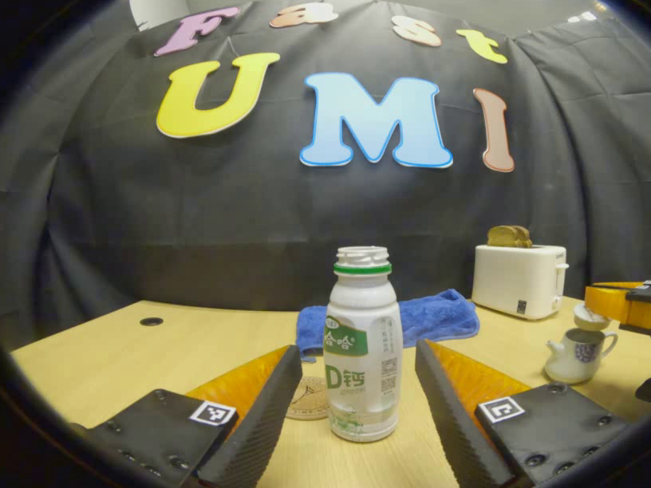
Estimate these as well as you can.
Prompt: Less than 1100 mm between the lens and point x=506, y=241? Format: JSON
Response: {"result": true}

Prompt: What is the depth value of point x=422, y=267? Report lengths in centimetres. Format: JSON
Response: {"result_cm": 60.0}

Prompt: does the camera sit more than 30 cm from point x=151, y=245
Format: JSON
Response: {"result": true}

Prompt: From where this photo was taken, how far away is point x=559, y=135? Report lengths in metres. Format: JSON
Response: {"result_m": 0.559}

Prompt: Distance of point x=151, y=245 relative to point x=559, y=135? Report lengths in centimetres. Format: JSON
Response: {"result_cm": 138.5}

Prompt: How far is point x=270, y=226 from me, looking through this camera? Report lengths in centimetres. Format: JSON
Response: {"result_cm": 57.0}

